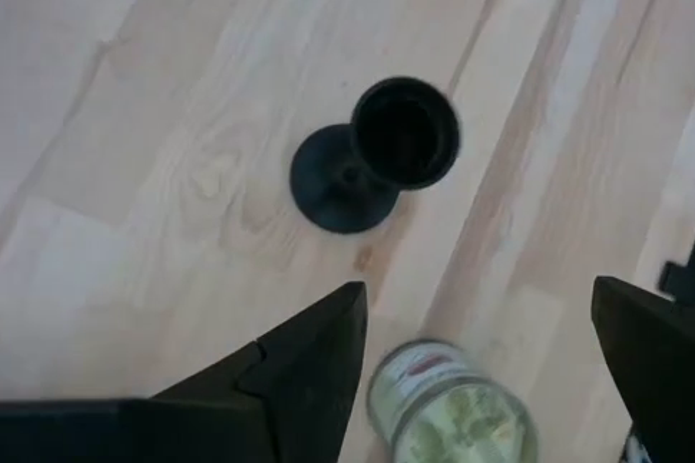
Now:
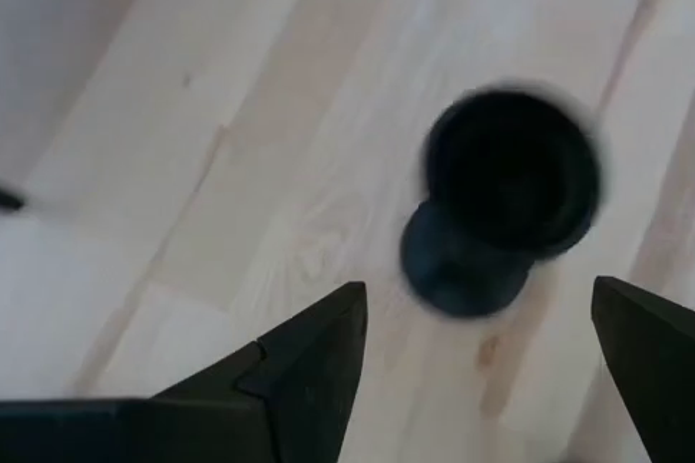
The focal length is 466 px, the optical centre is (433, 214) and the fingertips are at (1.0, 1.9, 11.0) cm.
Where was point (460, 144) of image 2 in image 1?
[376, 109]
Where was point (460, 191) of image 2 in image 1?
[369, 140]
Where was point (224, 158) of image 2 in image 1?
[106, 74]
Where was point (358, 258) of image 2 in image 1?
[252, 181]
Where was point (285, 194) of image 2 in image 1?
[177, 117]
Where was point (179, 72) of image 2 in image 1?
out of view
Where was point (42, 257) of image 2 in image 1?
out of view
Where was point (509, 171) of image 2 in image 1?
[402, 130]
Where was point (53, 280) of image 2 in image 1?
out of view
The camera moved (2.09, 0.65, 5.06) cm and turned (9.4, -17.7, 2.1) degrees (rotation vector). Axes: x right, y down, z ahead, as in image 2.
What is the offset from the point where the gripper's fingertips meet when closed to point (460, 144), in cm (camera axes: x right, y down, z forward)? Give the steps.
Match in image 1: (376, 109)
Lens distortion: small
Without the rotation = (376, 109) rotated by (-9.4, 17.7, -2.1) degrees = (519, 187)
Shift in x = 519 − 460 = 59 px
Pixels from centre = 519 − 433 = 86 px
Depth = (focal length × move right − pixels from centre × move ahead) ÷ shift = (466 × 2.09 − 86 × 5.06) ÷ 59 = (973.94 − 435.16) ÷ 59 = 538.78 ÷ 59 = 9.1 cm
Right of the camera = (x − centre x) × depth ÷ focal length = (460 − 433) × 9.1 ÷ 466 = 0.5 cm
Down from the camera = (y − centre y) × depth ÷ focal length = (144 − 214) × 9.1 ÷ 466 = -1.4 cm
From the fingertips = (right, down, depth) − fingertips = (0.5, -1.4, 9.1) − (1.0, 1.9, 11.0) = (-0.5, -3.3, -1.9) cm
Between the fingers? no
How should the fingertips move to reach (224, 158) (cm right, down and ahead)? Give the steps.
Match in image 1: (106, 74)
Lens distortion: small
Without the rotation = (106, 74) rotated by (-9.4, 17.7, -2.1) degrees = (291, 176)
Shift in x = 291 − 224 = 67 px
Pixels from centre = 291 − 433 = -142 px
Depth = (focal length × move right − pixels from centre × move ahead) ÷ shift = (466 × 2.09 − (-142) × 5.06) ÷ 67 = (973.94 − (-718.52)) ÷ 67 = 1692.46 ÷ 67 = 25.3 cm
Right of the camera = (x − centre x) × depth ÷ focal length = (224 − 433) × 25.3 ÷ 466 = -11.3 cm
Down from the camera = (y − centre y) × depth ÷ focal length = (158 − 214) × 25.3 ÷ 466 = -3.0 cm
From the fingertips = (right, down, depth) − fingertips = (-11.3, -3.0, 25.3) − (1.0, 1.9, 11.0) = (-12.3, -4.9, 14.3) cm
Between the fingers? no
